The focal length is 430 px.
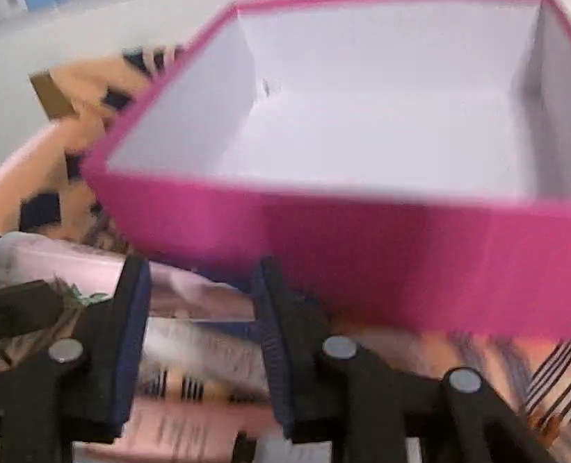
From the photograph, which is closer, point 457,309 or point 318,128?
point 457,309

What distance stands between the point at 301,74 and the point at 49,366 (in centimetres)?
38.4

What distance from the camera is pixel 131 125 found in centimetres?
26.5

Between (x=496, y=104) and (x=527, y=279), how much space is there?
22.9 cm

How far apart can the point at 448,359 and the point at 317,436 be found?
6.52 inches

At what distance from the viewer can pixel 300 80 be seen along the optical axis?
16.11 inches

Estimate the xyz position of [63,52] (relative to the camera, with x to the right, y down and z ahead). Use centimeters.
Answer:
(-33.1, -26.8, 54.1)

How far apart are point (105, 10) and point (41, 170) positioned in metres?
0.227

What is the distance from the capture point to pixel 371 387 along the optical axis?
74mm

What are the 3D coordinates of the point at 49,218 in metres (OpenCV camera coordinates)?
(-0.229, -0.007, 0.373)

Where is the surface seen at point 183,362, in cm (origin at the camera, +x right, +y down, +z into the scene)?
(-5.1, 7.2, 21.8)

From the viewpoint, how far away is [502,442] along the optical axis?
0.062m

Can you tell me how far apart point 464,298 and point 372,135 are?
198mm

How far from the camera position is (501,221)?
0.493ft

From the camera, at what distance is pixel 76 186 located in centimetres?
40.4

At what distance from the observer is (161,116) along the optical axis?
0.293 meters

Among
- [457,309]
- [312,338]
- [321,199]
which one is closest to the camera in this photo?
[312,338]

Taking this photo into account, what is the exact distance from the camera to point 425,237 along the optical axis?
0.560ft

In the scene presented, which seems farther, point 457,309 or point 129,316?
point 457,309

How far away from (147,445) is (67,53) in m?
0.580

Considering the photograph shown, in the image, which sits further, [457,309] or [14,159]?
[14,159]

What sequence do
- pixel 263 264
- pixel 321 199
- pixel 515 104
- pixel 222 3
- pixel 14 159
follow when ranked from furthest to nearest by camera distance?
pixel 14 159, pixel 222 3, pixel 515 104, pixel 321 199, pixel 263 264

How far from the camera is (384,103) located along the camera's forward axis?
0.379 metres
